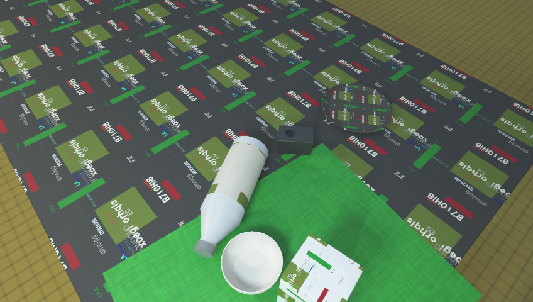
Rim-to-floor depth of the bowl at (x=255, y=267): 34 mm
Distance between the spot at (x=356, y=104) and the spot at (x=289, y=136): 198 mm
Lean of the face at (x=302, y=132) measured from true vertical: 90°
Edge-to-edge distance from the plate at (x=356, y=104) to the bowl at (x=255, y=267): 291 mm
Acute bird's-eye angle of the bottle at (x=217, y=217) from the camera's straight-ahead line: 17°
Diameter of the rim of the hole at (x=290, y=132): 19 mm
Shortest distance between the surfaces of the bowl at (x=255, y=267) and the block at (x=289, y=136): 186 mm
